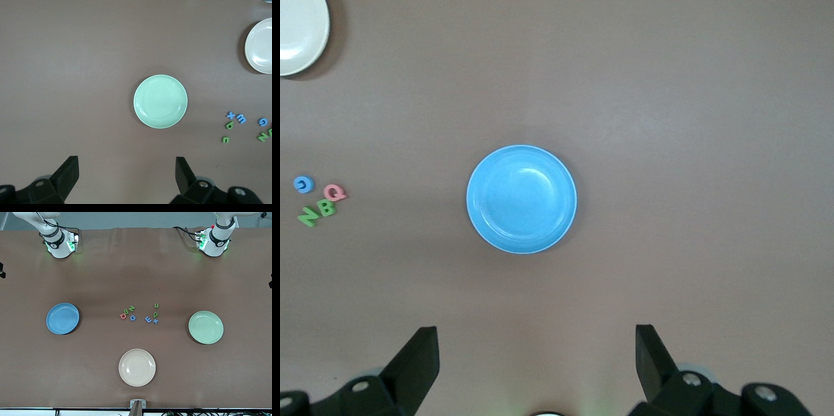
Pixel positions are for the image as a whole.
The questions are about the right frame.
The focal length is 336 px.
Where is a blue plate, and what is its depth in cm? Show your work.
Pixel: (520, 199)
Edge pixels: (466, 199), (577, 199)
Size in pixels = 577 - 466 = 111 px
True size ≈ 20.0 cm
Distance = focal length · true size / size in pixels = 336 · 20.0 / 111 = 60.5 cm
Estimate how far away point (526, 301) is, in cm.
65.7
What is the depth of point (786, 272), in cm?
63.6
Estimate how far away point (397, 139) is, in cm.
61.3
